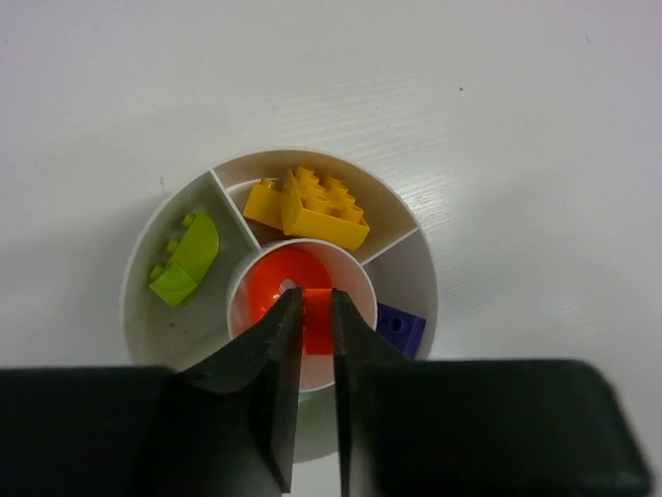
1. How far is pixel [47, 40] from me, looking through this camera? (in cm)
~24.5 cm
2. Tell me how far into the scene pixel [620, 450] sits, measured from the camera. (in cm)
~3.0 cm
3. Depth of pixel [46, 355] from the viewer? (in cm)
~24.3 cm
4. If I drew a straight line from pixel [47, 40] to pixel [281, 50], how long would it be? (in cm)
~14.4 cm
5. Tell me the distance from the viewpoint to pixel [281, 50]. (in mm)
~282 mm
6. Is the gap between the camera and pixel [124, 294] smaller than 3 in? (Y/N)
N
